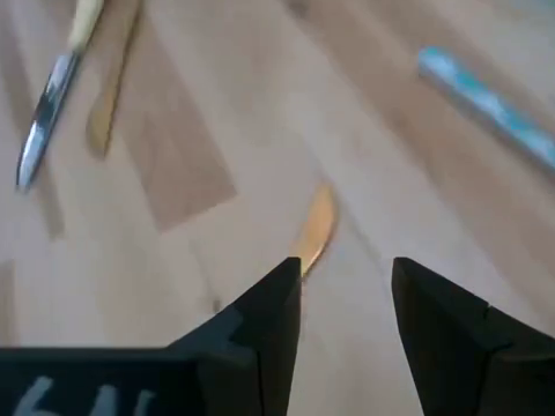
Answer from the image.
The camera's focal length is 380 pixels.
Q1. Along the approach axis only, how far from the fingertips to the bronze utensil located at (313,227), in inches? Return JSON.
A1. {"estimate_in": 3.5}

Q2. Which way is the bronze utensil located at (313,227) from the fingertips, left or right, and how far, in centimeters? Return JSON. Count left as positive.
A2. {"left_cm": 1.1}

